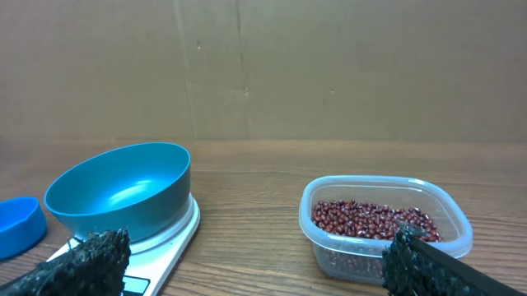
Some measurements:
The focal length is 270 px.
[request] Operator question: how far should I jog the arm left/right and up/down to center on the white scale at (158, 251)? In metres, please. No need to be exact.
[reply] left 0.12 / down 0.17
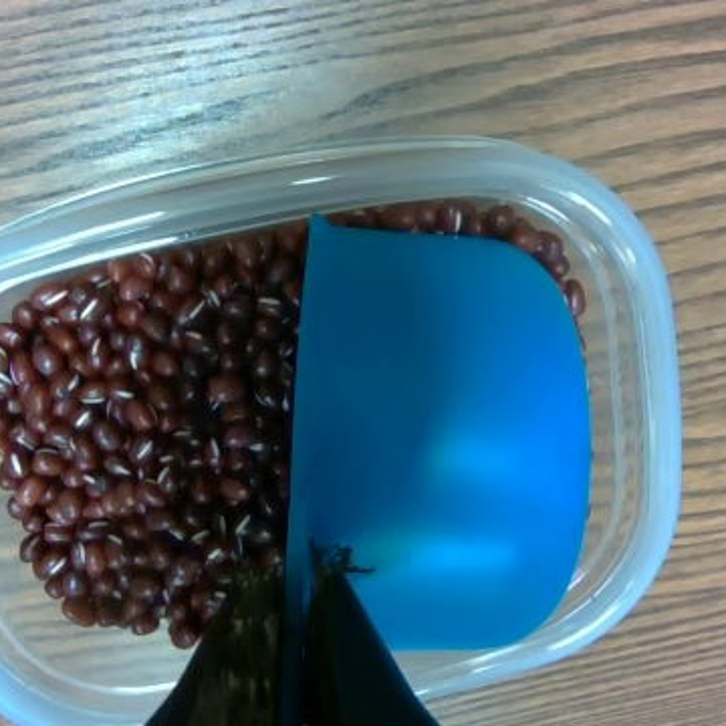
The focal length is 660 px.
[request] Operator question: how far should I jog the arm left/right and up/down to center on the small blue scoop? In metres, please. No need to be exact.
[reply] right 0.02 / up 0.01
